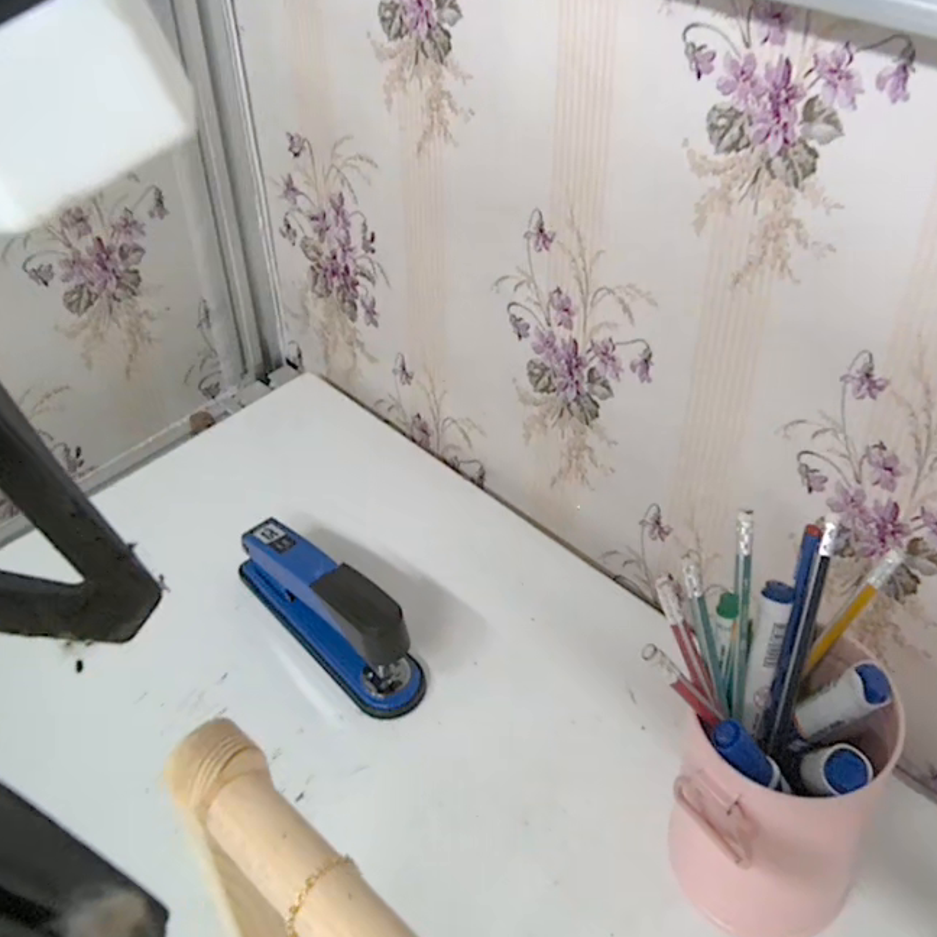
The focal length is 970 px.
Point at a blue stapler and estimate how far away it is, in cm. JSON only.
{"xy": [334, 608], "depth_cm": 55.1}
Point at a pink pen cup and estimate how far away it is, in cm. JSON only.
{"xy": [758, 848], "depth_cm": 42.2}
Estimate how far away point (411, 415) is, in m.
0.746
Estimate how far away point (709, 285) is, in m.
0.519
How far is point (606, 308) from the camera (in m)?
0.572
